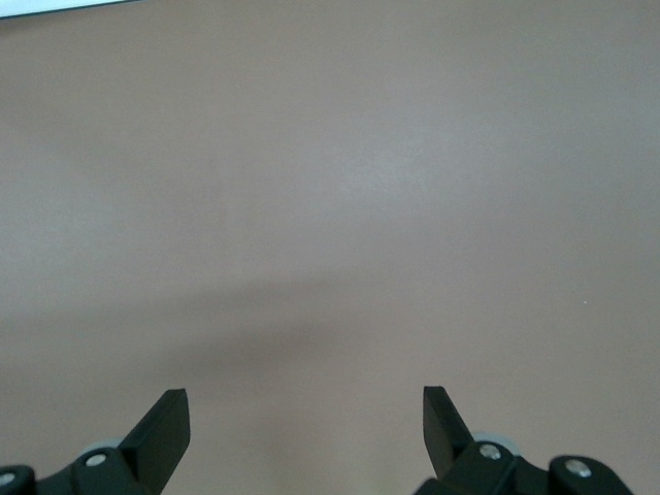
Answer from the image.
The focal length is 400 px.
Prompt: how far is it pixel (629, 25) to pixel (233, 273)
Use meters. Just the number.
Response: 0.745

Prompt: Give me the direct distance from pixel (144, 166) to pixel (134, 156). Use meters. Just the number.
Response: 0.024

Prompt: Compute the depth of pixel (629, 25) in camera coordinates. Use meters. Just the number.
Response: 0.621

